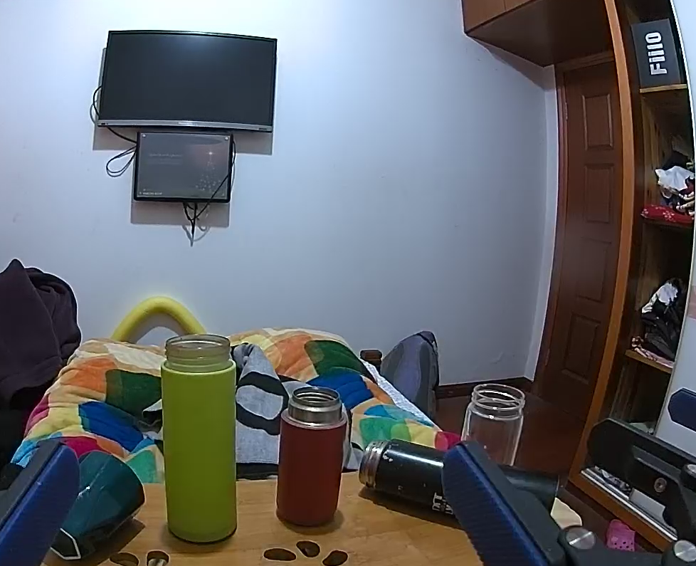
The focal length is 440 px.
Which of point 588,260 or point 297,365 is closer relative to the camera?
point 297,365

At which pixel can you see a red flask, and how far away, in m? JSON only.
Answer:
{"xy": [311, 457], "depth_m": 0.361}

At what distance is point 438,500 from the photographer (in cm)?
38.9

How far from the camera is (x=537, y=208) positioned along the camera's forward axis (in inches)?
97.95

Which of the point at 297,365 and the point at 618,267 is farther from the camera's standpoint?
the point at 618,267

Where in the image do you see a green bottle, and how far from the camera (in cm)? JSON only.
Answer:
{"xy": [198, 437], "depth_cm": 31.4}

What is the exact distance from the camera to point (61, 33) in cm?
138.8

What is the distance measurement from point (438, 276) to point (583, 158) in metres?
1.155

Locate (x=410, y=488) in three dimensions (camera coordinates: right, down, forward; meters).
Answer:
(0.070, 0.202, 0.403)

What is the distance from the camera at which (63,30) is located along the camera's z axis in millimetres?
1389

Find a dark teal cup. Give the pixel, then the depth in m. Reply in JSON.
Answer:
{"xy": [98, 504], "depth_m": 0.273}

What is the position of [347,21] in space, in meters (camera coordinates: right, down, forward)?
(0.057, -1.281, 1.878)

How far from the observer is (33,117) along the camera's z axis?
1.404 meters

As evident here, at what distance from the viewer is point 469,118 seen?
2.213 m

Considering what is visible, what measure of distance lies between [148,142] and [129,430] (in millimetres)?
1270

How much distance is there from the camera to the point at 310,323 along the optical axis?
2021 millimetres

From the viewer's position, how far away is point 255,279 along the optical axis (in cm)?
189.2

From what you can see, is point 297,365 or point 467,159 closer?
point 297,365

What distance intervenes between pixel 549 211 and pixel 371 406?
2.120m

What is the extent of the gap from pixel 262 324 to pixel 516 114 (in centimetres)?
188.7

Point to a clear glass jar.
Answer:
[494, 421]
